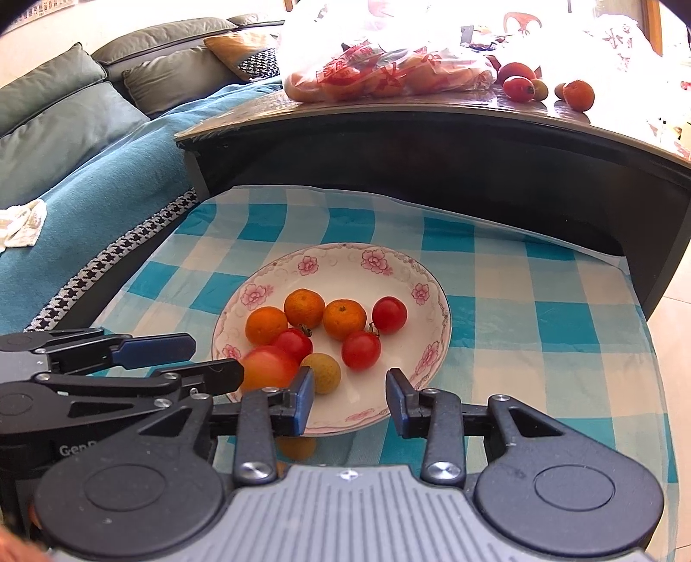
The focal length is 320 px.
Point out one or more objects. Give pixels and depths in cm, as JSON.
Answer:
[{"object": "large red-orange peach-like fruit", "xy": [268, 368], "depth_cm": 20.7}, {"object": "sofa", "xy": [87, 182], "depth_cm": 31.0}, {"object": "floral plate", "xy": [346, 260], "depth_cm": 30.1}, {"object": "blue-and-white checked cloth", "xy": [540, 303], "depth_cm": 25.1}, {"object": "dark raised desk", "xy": [432, 117], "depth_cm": 24.3}, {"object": "pale yellow fruit", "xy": [324, 372], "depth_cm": 21.3}]

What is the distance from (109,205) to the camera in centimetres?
32.5

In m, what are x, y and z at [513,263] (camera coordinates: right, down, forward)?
(0.164, -0.037, 0.288)

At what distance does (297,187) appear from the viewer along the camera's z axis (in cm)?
36.8

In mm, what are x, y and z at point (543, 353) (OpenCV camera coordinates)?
(153, 41, 218)

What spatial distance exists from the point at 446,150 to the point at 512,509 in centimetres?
30.0

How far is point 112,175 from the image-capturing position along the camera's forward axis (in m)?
0.331

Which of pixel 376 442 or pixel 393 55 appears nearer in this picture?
pixel 376 442

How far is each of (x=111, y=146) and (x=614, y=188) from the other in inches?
36.22

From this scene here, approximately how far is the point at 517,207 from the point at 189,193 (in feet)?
1.511

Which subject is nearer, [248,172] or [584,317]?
[584,317]

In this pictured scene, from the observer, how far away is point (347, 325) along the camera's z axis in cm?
24.1

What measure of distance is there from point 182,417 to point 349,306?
17.8cm

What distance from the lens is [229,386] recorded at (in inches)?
6.48

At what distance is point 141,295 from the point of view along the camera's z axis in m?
0.332

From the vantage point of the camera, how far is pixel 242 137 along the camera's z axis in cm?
33.3

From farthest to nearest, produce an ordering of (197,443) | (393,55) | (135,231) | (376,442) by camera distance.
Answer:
(135,231)
(393,55)
(376,442)
(197,443)

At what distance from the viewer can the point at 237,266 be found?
35.2 centimetres
